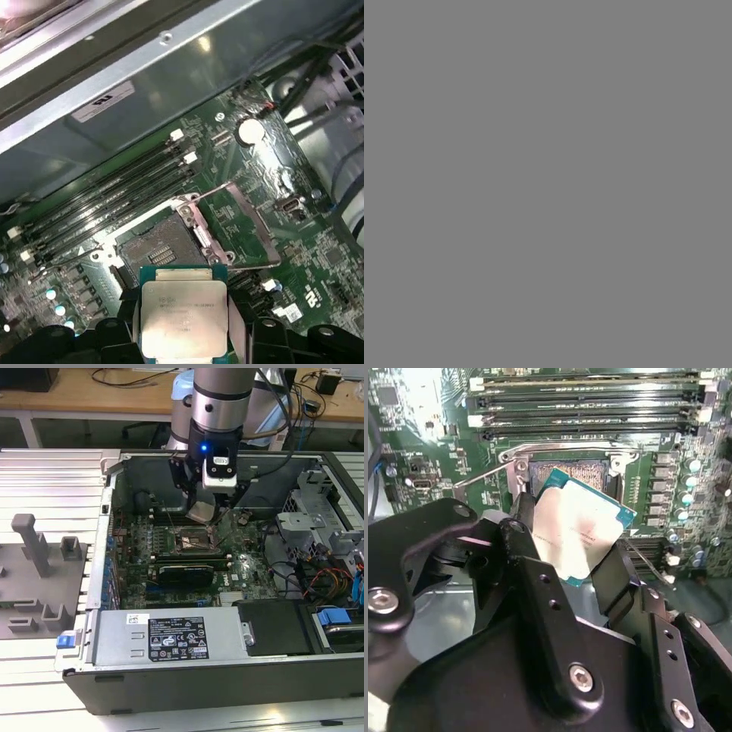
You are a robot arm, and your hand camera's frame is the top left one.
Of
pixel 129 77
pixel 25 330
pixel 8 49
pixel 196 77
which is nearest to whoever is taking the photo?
pixel 129 77

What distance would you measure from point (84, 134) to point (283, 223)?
0.17 m

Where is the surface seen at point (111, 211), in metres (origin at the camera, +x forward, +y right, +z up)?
(0.246, -0.059, -0.024)

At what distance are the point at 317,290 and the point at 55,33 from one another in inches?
12.75

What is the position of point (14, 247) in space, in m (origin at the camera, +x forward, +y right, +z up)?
(0.244, -0.141, -0.055)

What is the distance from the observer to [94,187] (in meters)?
0.24

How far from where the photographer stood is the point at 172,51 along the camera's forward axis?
0.10 metres

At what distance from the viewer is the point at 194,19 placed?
10.1 centimetres

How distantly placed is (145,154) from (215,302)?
0.448ft

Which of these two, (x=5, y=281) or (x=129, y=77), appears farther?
(x=5, y=281)

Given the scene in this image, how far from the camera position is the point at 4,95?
3.79 inches

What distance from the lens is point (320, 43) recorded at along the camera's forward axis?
9.32 inches

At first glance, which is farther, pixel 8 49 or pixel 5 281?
pixel 8 49

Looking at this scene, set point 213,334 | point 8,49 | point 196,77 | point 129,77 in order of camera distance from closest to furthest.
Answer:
point 129,77, point 213,334, point 196,77, point 8,49

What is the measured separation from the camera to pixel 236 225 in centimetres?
25.0

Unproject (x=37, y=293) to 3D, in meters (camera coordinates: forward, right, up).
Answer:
(0.243, -0.121, -0.093)

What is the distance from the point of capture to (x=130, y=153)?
24.7cm

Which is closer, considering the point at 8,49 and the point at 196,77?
the point at 196,77

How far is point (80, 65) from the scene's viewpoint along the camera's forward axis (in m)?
0.10

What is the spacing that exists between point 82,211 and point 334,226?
20.2 cm

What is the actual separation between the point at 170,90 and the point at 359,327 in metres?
0.24

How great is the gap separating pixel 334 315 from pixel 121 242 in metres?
0.19

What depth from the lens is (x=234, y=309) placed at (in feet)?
0.43
